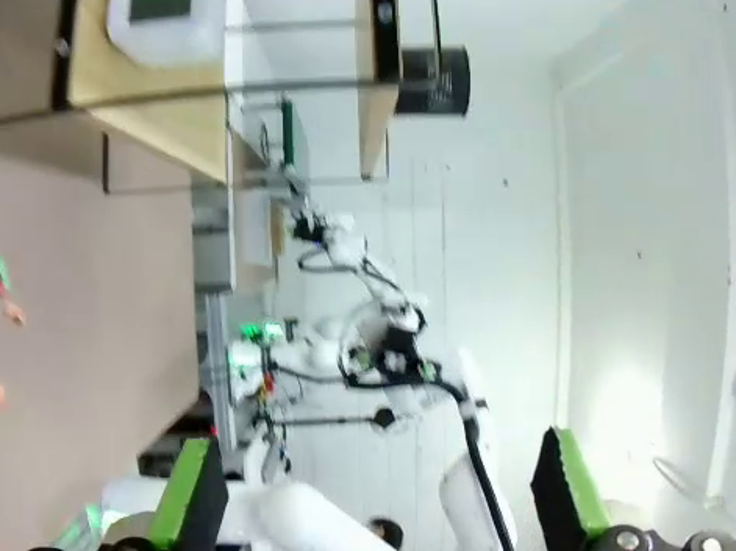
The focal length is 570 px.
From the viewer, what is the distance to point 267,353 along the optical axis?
6.650 feet

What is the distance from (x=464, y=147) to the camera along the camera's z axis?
371.6 centimetres

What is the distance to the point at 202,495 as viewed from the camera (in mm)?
116

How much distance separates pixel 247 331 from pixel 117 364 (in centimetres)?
167.9

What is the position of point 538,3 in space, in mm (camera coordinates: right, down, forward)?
(941, -1463, 2730)

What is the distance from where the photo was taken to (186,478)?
116 mm

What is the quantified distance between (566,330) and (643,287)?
44.55 inches

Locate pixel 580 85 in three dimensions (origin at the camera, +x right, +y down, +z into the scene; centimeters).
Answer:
(136.6, -120.7, 329.9)

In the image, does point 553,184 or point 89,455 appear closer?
point 89,455

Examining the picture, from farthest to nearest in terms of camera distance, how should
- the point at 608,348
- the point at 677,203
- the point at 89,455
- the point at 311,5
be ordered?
the point at 608,348 → the point at 311,5 → the point at 677,203 → the point at 89,455

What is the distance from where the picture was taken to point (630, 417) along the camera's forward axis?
2844 millimetres

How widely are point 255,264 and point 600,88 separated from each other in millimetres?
2267

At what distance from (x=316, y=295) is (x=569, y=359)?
183.8 cm

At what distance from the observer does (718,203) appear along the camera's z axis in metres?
1.988

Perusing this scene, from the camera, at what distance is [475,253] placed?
3.781 metres

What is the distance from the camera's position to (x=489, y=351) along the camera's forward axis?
3.838 metres

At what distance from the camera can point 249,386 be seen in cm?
208.0

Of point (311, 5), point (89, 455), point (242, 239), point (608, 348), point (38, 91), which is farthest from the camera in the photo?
point (608, 348)

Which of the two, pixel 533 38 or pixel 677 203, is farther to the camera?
pixel 533 38

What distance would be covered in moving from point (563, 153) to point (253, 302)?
2.396 m

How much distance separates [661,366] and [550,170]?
1685 millimetres

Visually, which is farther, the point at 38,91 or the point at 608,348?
the point at 608,348

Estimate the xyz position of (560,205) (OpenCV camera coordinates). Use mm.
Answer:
(1331, -485, 3742)
